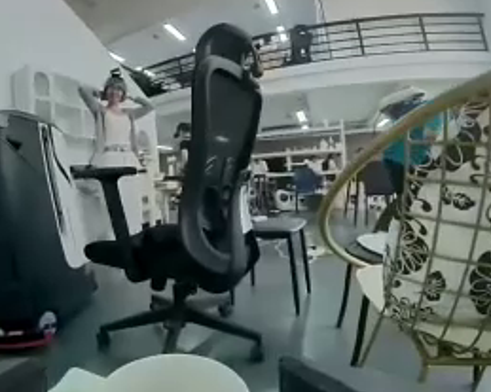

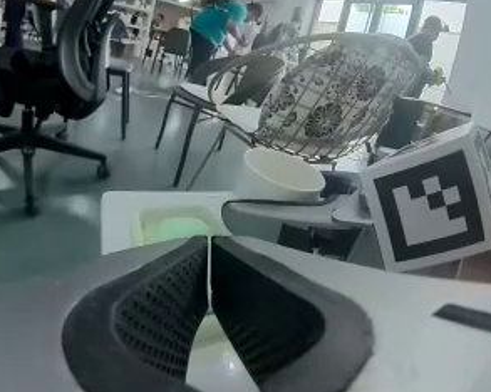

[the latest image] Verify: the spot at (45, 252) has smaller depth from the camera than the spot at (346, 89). Nope
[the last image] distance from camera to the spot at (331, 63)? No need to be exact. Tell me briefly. Around 0.4 m.
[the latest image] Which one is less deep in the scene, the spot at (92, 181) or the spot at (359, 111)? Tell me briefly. Looks like the spot at (359, 111).
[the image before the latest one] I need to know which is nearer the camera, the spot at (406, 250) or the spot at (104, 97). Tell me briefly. The spot at (406, 250) sits closer.
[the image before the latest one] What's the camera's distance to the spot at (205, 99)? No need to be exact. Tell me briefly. That's 0.7 m.
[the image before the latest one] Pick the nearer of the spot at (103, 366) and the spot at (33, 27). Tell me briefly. The spot at (103, 366) is nearer.
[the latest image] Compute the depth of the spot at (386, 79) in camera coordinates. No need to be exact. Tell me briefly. Its depth is about 0.4 m.
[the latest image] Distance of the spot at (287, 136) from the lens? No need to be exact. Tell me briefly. I'd say 0.5 m.
